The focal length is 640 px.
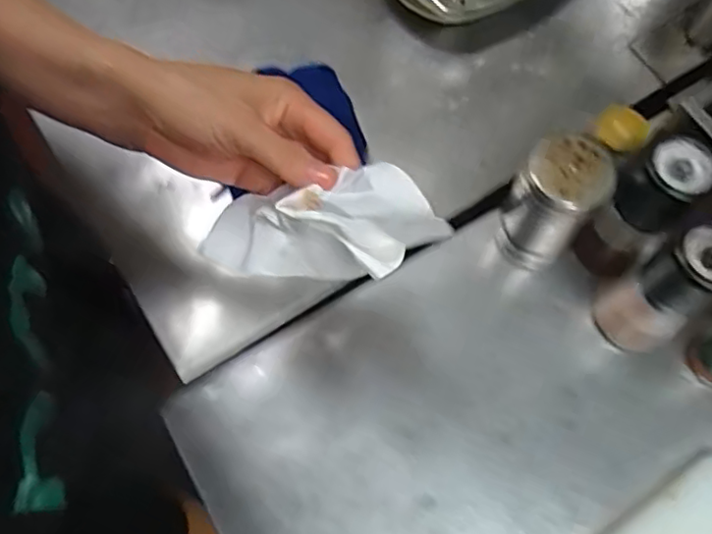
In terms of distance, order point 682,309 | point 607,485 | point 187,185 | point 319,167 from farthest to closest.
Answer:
1. point 187,185
2. point 607,485
3. point 682,309
4. point 319,167

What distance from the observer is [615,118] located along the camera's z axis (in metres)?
0.47

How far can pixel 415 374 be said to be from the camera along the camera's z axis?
496 millimetres

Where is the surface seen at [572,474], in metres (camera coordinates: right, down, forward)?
(0.159, 0.152, 0.468)

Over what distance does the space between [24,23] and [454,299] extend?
1.156 ft

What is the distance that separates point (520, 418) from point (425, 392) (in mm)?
75

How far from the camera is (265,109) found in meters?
0.33

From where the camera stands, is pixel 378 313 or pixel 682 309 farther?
pixel 378 313

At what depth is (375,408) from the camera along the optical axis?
48.7cm

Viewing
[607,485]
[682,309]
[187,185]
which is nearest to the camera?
[682,309]

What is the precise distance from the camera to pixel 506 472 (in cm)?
46.7

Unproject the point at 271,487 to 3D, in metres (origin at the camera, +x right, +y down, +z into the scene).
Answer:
(-0.062, 0.161, 0.466)

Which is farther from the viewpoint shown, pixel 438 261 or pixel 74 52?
pixel 438 261

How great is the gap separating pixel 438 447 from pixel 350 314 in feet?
0.40

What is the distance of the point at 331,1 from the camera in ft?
2.01

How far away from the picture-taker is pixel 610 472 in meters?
0.47

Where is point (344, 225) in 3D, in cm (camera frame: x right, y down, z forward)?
(-0.6, -2.1, 31.7)

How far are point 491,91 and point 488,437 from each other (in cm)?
29.3

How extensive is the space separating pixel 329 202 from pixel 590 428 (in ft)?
0.99

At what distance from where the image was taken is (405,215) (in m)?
0.31

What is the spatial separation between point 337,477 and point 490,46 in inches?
15.56

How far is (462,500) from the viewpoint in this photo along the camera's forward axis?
18.16 inches

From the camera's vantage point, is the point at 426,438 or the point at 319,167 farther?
the point at 426,438
